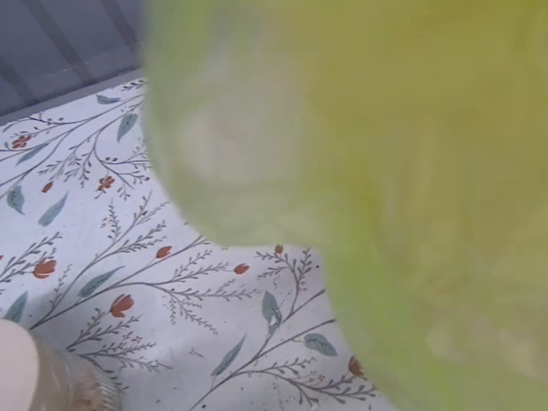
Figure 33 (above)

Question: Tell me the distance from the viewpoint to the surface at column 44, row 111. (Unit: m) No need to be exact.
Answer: 0.48 m.

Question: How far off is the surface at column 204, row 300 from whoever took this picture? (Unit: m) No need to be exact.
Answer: 0.31 m.

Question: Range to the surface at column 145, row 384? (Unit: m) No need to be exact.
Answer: 0.29 m.

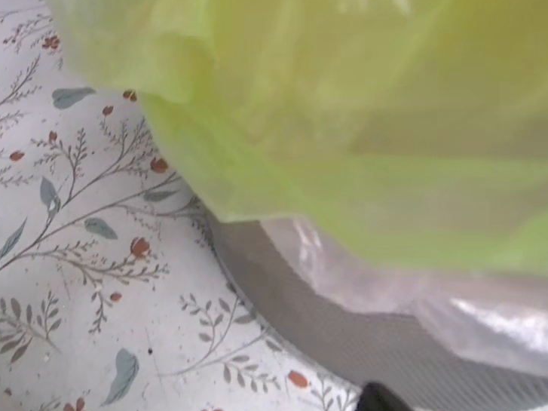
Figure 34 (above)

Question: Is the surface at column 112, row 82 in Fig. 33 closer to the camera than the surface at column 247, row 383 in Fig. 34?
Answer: No.

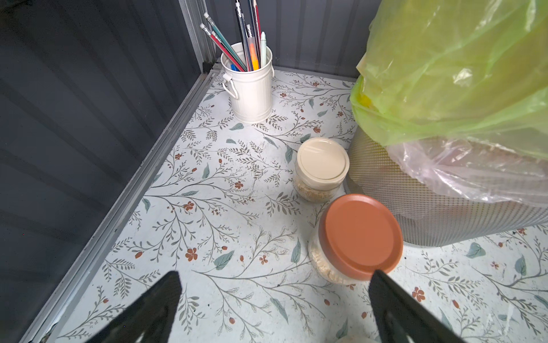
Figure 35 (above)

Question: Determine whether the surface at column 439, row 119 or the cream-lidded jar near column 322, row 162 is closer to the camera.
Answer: The surface at column 439, row 119.

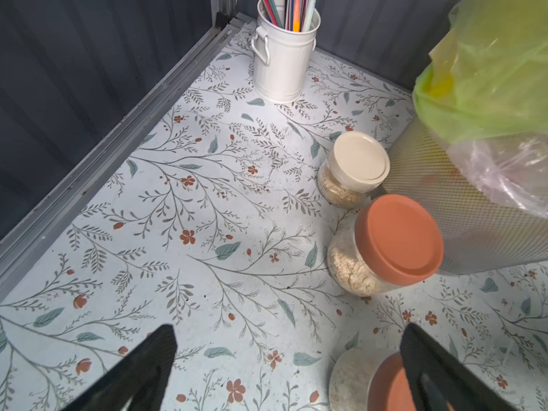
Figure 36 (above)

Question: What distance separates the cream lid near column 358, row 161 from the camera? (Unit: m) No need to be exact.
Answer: 0.29 m.

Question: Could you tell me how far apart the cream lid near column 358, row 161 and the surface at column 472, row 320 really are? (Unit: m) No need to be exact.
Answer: 0.26 m.

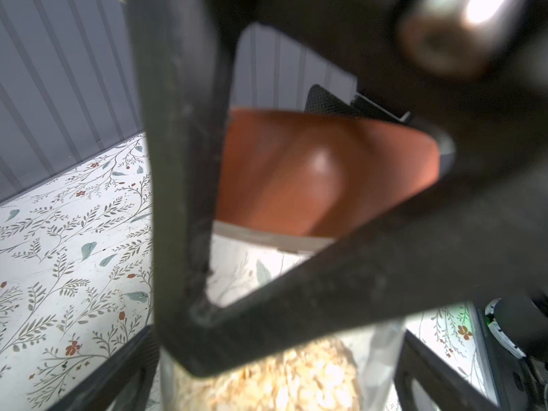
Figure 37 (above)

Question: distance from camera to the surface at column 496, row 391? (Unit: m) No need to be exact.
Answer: 0.23 m.

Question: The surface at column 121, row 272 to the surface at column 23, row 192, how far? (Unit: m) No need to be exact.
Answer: 0.30 m.

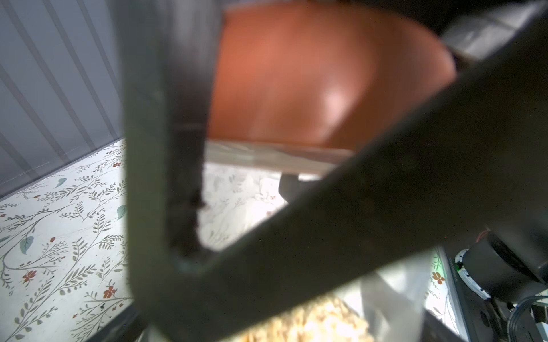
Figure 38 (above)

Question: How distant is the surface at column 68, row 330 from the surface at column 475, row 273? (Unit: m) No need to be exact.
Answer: 0.49 m.

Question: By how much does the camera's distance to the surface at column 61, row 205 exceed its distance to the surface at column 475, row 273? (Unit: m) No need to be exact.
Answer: 0.09 m.

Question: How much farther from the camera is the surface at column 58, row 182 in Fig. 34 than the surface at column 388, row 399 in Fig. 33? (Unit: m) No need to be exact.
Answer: 0.07 m.

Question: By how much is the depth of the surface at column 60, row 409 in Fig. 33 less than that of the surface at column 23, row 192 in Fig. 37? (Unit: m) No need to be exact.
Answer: 0.18 m.

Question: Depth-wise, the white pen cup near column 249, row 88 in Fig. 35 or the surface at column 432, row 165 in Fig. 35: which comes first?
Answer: The surface at column 432, row 165 in Fig. 35.

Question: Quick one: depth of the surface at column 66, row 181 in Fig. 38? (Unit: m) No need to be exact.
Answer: 0.37 m.

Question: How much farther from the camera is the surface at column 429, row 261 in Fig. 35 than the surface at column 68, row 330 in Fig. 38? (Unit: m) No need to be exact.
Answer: 0.08 m.

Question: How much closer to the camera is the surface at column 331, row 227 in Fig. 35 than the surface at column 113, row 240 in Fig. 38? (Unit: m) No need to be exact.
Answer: 0.09 m.

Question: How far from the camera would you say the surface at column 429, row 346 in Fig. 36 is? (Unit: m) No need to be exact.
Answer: 0.08 m.

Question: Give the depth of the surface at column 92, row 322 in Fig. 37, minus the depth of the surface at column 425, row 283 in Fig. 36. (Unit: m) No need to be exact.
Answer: -0.05 m.

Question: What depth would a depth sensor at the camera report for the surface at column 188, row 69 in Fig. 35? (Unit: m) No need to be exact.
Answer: 0.52 m.

